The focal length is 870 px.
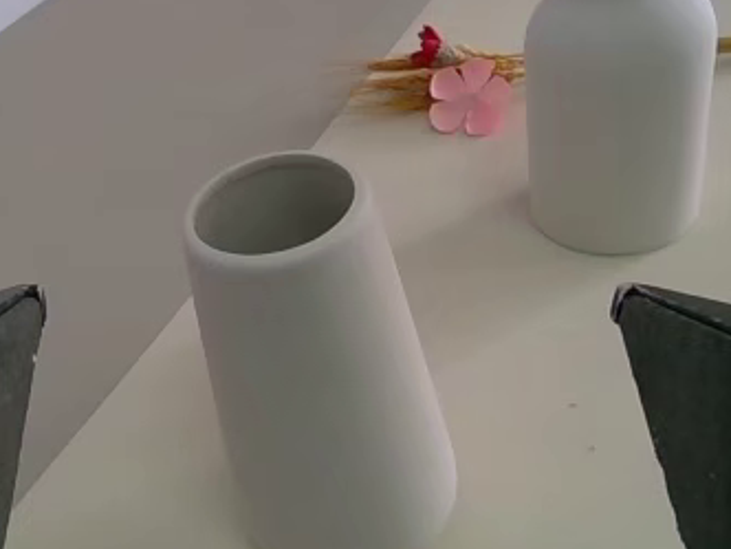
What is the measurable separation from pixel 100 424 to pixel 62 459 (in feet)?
0.074

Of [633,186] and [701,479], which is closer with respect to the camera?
[701,479]

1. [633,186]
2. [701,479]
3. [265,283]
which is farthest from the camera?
[633,186]

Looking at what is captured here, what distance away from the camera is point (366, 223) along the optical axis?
239mm

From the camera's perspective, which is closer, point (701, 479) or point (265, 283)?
point (701, 479)

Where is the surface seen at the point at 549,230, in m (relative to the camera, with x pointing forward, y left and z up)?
(0.424, -0.085, 0.021)

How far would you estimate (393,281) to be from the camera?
0.851 feet

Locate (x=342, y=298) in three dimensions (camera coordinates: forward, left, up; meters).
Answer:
(0.239, 0.007, -0.007)

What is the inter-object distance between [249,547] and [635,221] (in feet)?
0.713

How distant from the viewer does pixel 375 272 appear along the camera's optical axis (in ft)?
0.813

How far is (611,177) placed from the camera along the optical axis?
15.18 inches

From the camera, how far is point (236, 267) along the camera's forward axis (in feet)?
0.745

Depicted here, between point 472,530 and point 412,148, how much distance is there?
9.86 inches

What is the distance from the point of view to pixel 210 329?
247 millimetres

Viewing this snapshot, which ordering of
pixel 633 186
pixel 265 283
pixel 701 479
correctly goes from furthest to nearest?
pixel 633 186
pixel 265 283
pixel 701 479

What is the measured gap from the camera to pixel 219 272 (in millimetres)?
229

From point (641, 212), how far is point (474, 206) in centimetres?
8.9

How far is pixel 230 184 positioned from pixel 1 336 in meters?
0.178

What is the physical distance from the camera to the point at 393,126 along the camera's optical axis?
1.736 feet

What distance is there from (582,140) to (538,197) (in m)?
0.047

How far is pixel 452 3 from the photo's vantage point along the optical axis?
2.143ft

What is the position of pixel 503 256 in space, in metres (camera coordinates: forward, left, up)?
(0.426, -0.064, 0.008)
